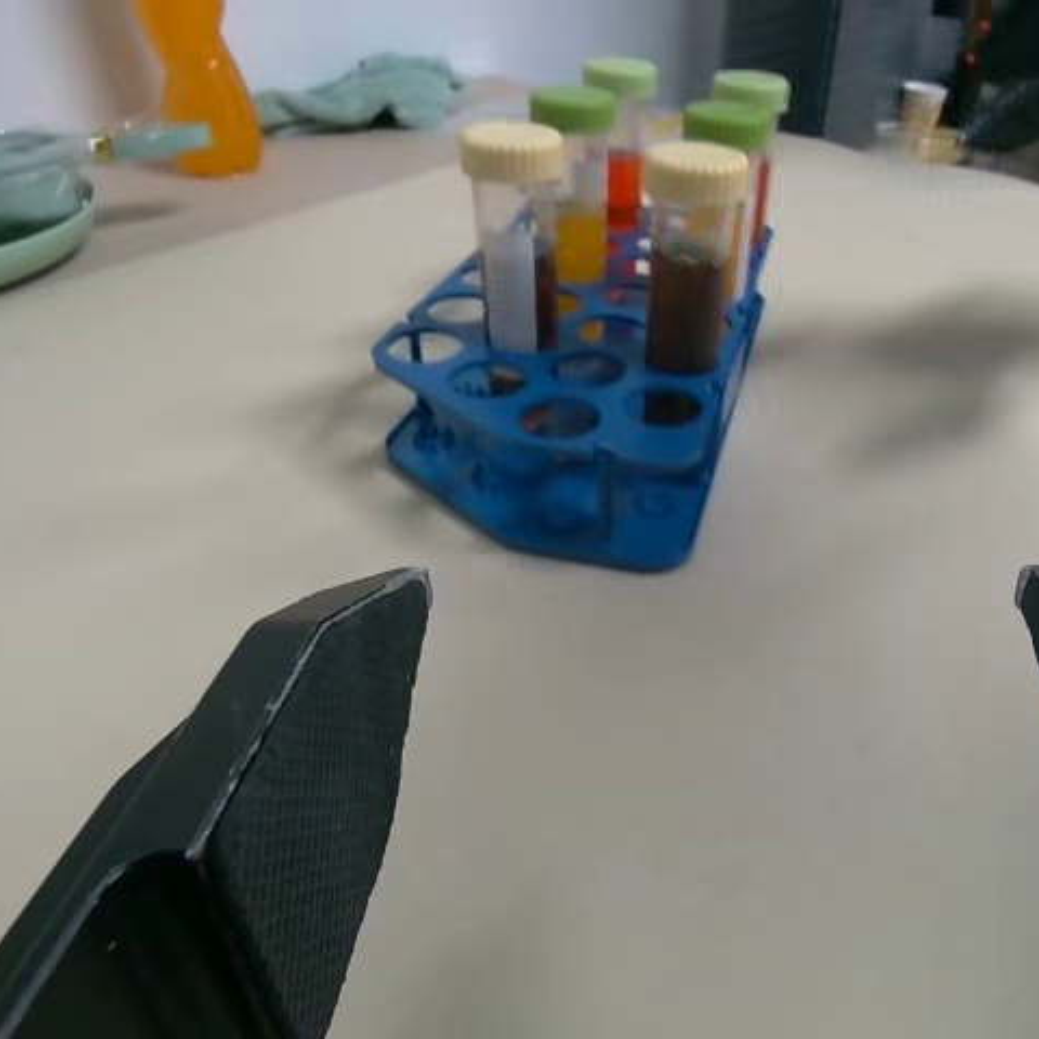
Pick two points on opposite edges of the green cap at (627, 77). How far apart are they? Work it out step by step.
Actual size ≈ 3.2 cm
Endpoints: (585, 77), (656, 77)
Size in pixels = 656 − 585 = 71 px
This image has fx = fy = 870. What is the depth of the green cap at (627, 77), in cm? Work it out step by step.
Depth = focal length × actual size / size in pixels = 870 × 3.2 / 71 = 39.2 cm
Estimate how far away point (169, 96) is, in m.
0.590
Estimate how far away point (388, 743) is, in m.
0.088
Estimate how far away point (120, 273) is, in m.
0.475
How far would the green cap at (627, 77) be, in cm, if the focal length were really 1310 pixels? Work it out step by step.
Depth = focal length × actual size / size in pixels = 1310 × 3.2 / 71 = 59.0 cm
